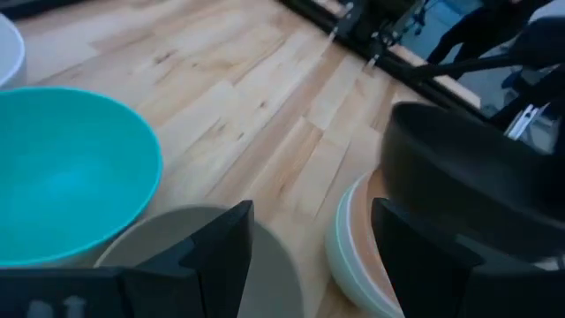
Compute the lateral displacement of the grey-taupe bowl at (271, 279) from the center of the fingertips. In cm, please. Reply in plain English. About 2 centimeters to the left, I think.
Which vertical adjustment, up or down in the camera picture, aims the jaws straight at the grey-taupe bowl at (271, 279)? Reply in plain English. Shift down.
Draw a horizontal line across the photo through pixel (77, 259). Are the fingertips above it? Yes.
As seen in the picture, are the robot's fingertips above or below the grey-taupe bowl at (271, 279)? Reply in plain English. In the picture, the robot's fingertips are above the grey-taupe bowl at (271, 279).
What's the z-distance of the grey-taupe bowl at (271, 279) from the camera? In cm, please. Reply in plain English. Looks like 24 centimeters.
